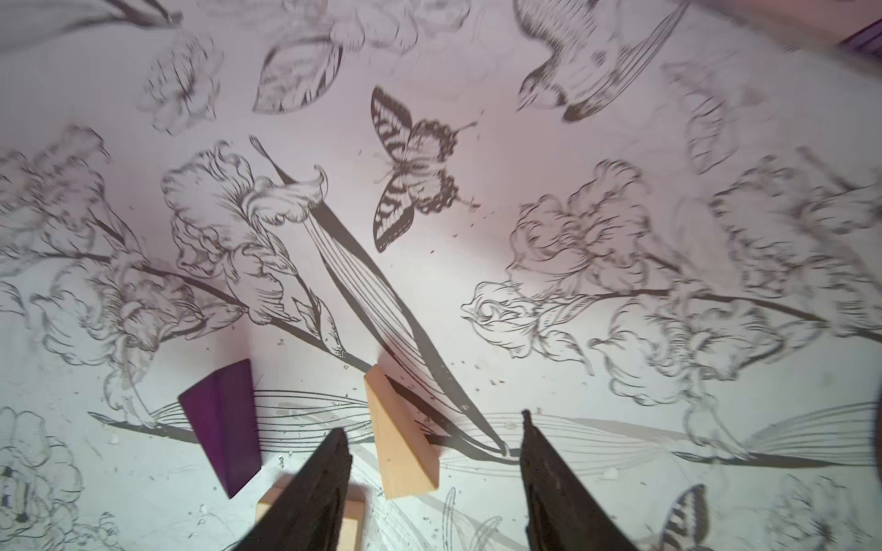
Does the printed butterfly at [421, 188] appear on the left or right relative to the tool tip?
left
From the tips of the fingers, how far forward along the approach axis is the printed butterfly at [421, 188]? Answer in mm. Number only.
133
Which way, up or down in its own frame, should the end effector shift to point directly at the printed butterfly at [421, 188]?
up
